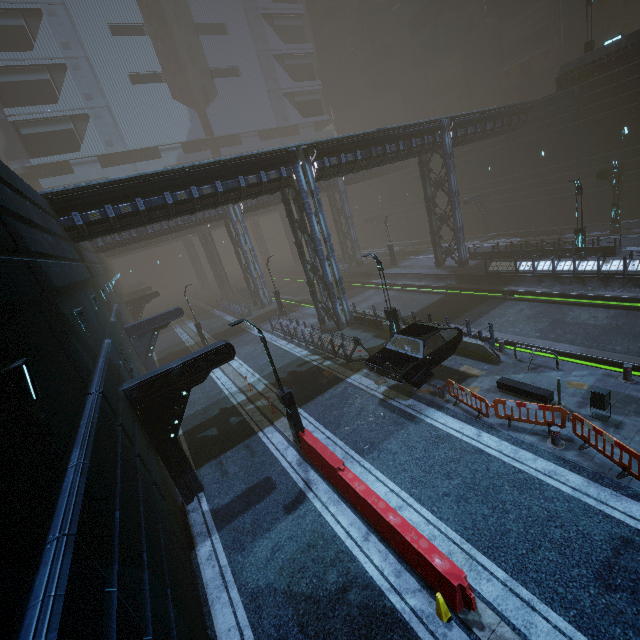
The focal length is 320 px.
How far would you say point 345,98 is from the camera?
65.8 meters

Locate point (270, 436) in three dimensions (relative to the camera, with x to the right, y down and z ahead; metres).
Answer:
(-2.14, 5.03, 13.81)

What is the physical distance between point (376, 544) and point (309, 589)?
195cm

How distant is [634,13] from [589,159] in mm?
31774

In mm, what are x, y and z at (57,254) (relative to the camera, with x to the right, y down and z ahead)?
(-8312, -2074, 10133)

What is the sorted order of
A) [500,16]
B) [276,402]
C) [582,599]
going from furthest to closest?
[500,16] → [276,402] → [582,599]

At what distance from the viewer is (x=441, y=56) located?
48.1 metres

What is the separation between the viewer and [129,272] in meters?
78.8

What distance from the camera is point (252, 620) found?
7.50 metres

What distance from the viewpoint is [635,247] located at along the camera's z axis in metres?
22.0

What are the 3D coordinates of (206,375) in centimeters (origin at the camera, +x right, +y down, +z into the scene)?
(-403, 197, 1138)

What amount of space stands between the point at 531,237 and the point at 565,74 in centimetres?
1395

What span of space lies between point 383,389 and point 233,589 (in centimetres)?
906

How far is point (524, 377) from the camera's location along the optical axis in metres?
12.8

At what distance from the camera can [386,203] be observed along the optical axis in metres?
50.9

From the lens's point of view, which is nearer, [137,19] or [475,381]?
[475,381]

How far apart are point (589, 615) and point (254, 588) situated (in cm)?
718

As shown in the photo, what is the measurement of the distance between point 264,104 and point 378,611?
223ft

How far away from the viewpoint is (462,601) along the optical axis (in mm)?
6562

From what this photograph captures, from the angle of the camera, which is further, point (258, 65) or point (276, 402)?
point (258, 65)

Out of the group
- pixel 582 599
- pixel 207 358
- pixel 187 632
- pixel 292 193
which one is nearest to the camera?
pixel 187 632

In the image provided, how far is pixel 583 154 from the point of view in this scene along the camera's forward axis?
95.2 feet
